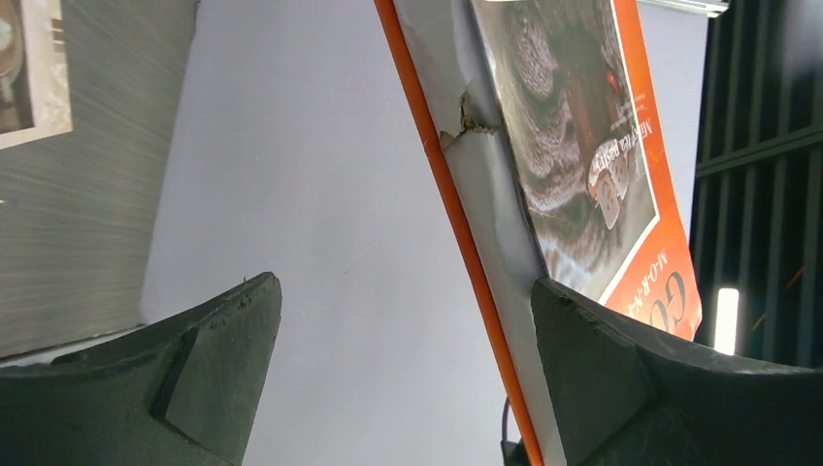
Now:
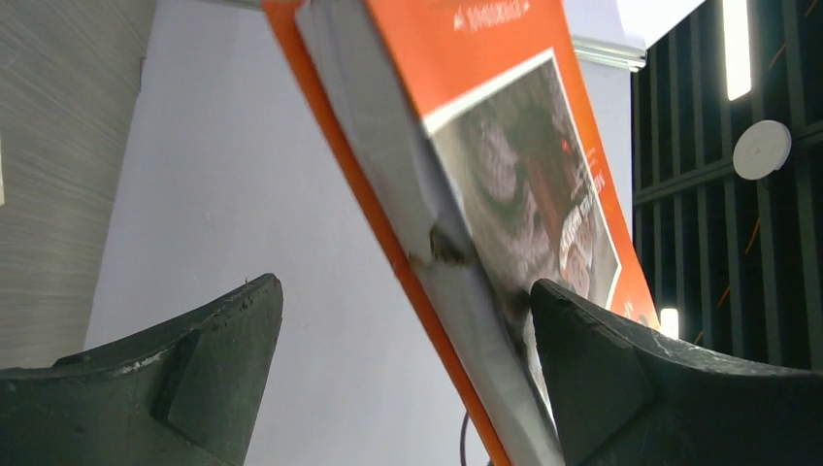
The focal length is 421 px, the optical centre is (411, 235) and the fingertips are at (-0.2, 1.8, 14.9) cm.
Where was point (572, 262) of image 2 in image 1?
[602, 185]
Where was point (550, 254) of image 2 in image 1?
[580, 166]
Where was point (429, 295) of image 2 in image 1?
[453, 174]
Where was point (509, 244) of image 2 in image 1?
[536, 133]
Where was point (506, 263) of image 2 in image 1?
[534, 147]
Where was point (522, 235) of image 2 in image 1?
[551, 134]
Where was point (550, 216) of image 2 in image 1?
[585, 134]
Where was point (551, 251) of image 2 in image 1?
[581, 164]
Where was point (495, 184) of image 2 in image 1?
[530, 77]
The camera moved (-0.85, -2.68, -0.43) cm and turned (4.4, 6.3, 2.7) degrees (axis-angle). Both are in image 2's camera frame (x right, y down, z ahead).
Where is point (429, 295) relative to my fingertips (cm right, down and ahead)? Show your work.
In image 1: (453, 174)
Lens distortion: small
With the camera's turn undone = (453, 174) rotated by (-4.4, -6.3, -2.7) degrees = (404, 206)
Parallax in y = 206 - 295 = -89 px
Pixels from centre = 206 - 235 = -29 px
Depth = (focal length * move down - pixels from centre * move ahead) / parallax = (421 * (-2.68) - (-29) * (-0.43)) / (-89) = (-1128.28 - 12.47) / (-89) = -1140.75 / (-89) = 12.8 cm
Right of the camera = (x - centre x) * depth / focal length = (429 - 411) * 12.8 / 421 = 0.5 cm
Down from the camera = (y - centre y) * depth / focal length = (295 - 235) * 12.8 / 421 = 1.8 cm
From the fingertips = (right, down, depth) - fingertips = (0.5, 1.8, 12.8) - (-0.2, 1.8, 14.9) = (0.7, 0.0, -2.1) cm
If I closed now, would that point be between the fingertips? maybe
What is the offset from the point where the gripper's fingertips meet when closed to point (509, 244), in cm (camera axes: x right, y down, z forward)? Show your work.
In image 1: (536, 133)
Lens distortion: small
With the camera's turn undone = (536, 133) rotated by (-4.4, -6.3, -2.7) degrees = (482, 164)
Parallax in y = 164 - 244 = -80 px
Pixels from centre = 164 - 235 = -71 px
Depth = (focal length * move down - pixels from centre * move ahead) / parallax = (421 * (-2.68) - (-71) * (-0.43)) / (-80) = (-1128.28 - 30.53) / (-80) = -1158.81 / (-80) = 14.5 cm
Right of the camera = (x - centre x) * depth / focal length = (509 - 411) * 14.5 / 421 = 3.4 cm
Down from the camera = (y - centre y) * depth / focal length = (244 - 235) * 14.5 / 421 = 0.3 cm
From the fingertips = (right, down, depth) - fingertips = (3.4, 0.3, 14.5) - (-0.2, 1.8, 14.9) = (3.6, -1.5, -0.4) cm
If I closed now, would that point be between the fingertips? maybe
